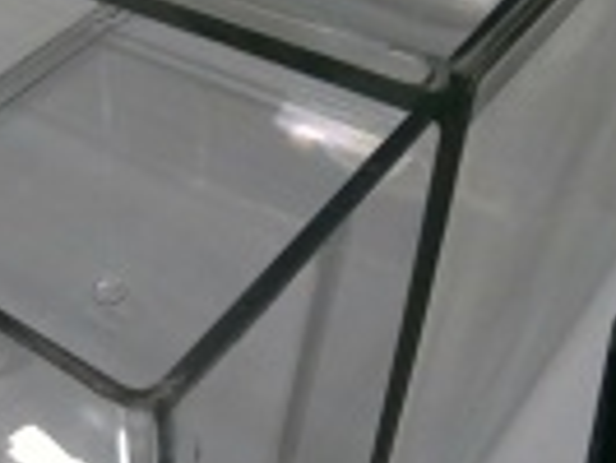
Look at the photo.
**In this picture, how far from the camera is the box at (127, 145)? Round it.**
From the viewpoint of this photo, the box at (127, 145) is 0.25m away.

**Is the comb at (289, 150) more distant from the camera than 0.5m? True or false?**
I can't find the comb in this picture.

